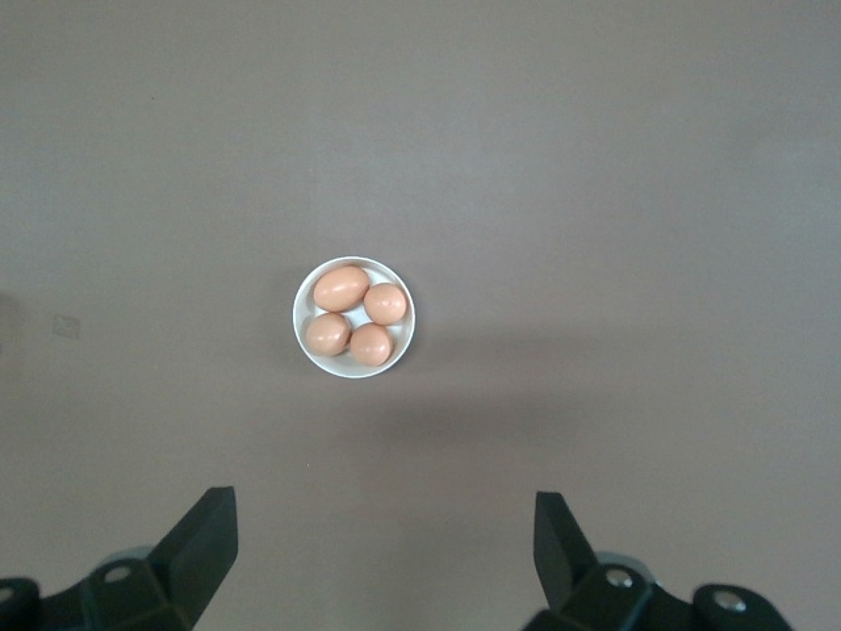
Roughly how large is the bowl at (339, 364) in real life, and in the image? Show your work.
Physical size ≈ 12.1 cm
Opposite edges: (293, 317), (414, 317)
Size in pixels = 414 - 293 = 121 px
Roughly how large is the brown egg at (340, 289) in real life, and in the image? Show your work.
Physical size ≈ 5.6 cm
Opposite edges: (314, 298), (368, 280)
Size in pixels = sqrt((368 - 314)^2 + (298 - 280)^2) = 57 px
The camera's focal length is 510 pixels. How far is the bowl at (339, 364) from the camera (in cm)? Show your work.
Depth = focal length * physical size / size in pixels = 510 * 12.1 / 121 = 51.0 cm
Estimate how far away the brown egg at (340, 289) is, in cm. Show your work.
Depth = focal length * physical size / size in pixels = 510 * 5.6 / 57 = 50.1 cm
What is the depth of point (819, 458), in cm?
55.4
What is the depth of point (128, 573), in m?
0.11
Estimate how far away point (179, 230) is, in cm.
53.5
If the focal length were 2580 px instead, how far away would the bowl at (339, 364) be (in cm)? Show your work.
Depth = focal length * physical size / size in pixels = 2580 * 12.1 / 121 = 258.0 cm
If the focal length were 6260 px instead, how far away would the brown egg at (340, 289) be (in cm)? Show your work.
Depth = focal length * physical size / size in pixels = 6260 * 5.6 / 57 = 615.0 cm
